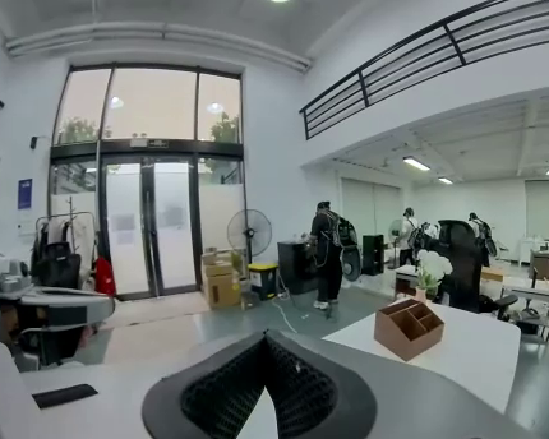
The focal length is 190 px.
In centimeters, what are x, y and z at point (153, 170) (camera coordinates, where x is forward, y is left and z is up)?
(295.6, 205.1, 88.0)

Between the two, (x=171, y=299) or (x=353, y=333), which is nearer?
(x=353, y=333)

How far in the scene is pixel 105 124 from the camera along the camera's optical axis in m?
2.511

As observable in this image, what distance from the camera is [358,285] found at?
349.4cm

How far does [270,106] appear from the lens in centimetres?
381.2

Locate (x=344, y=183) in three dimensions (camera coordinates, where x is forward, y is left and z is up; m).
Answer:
(4.655, -1.716, 0.913)

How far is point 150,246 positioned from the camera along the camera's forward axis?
2858 millimetres

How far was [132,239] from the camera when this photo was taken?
8.940 ft

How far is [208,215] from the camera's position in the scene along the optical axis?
3.371 meters

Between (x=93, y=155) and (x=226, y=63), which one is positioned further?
(x=226, y=63)

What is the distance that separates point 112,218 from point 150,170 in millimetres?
1024

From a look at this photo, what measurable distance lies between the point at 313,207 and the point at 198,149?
8.408 ft

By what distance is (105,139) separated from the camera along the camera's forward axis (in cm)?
250.8

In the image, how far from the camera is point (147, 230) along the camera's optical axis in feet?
9.373

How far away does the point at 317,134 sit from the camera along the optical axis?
11.770ft

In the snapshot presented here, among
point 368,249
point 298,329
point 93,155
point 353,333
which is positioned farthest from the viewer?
point 368,249

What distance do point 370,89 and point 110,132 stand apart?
14.136 ft

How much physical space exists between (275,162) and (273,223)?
1.219 meters

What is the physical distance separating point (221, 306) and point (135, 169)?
2.674 metres

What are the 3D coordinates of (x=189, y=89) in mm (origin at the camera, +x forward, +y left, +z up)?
(3280, 1630, 2590)

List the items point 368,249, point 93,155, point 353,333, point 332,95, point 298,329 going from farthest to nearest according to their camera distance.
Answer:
point 368,249
point 332,95
point 93,155
point 298,329
point 353,333

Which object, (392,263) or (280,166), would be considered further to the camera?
(392,263)

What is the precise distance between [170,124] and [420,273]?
3973 mm
